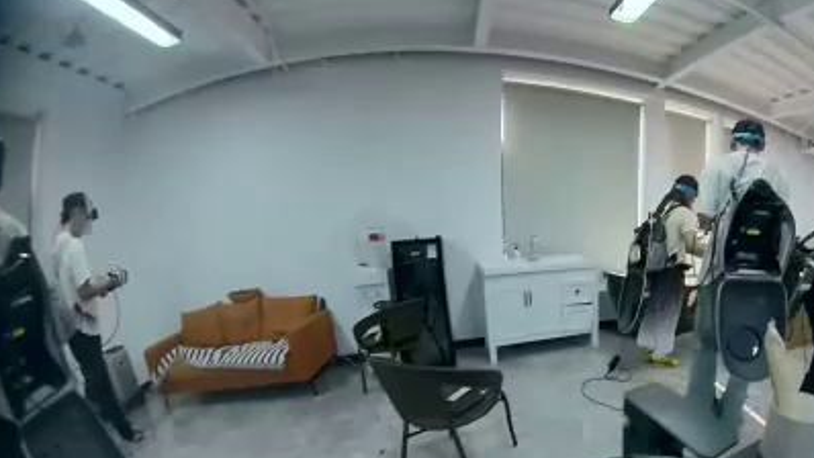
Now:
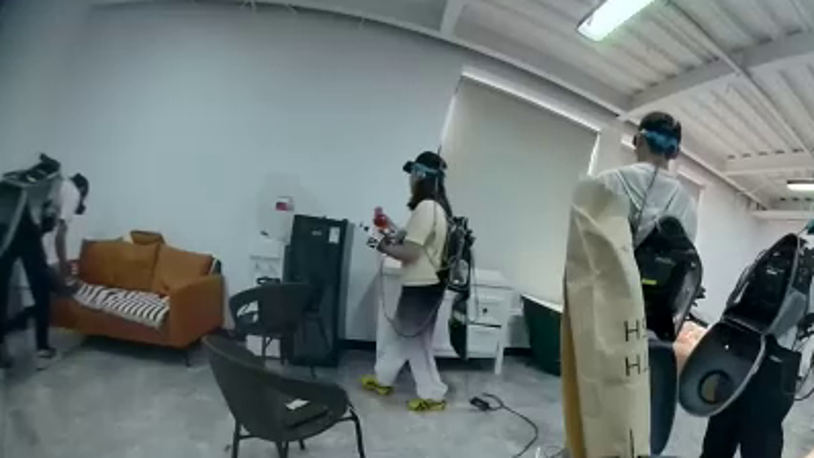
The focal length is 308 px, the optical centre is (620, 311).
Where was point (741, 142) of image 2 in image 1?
[782, 84]
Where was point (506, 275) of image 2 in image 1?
[584, 255]
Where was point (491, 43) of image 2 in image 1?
[525, 45]
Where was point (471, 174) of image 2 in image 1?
[530, 169]
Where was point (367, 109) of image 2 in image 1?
[426, 132]
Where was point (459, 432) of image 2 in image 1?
[581, 399]
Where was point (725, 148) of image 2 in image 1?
[767, 93]
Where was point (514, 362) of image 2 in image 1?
[607, 334]
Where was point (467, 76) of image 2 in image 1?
[508, 81]
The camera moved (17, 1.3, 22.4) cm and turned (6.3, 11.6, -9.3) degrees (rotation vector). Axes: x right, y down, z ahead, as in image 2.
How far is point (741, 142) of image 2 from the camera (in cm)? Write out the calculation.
Match in image 1: (782, 84)
Lens distortion: too large to triangulate
Depth ≈ 330.2 cm
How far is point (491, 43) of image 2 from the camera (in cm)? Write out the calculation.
Match in image 1: (525, 45)
Lens distortion: too large to triangulate
Depth ≈ 197.3 cm
